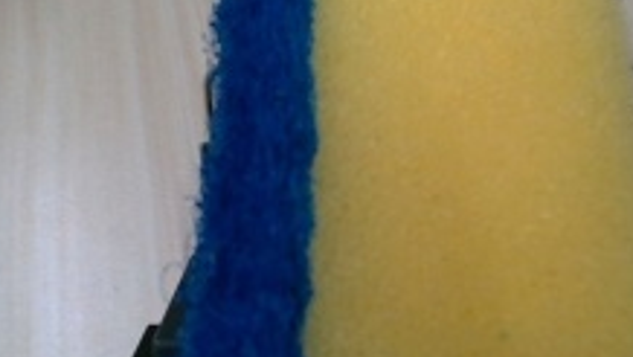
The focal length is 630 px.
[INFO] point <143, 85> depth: 27.7 cm
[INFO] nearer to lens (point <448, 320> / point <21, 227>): point <448, 320>
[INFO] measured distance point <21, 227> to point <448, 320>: 22.9 cm
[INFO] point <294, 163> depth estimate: 6.4 cm
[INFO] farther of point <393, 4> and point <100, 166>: point <100, 166>
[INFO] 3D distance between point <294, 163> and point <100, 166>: 21.5 cm
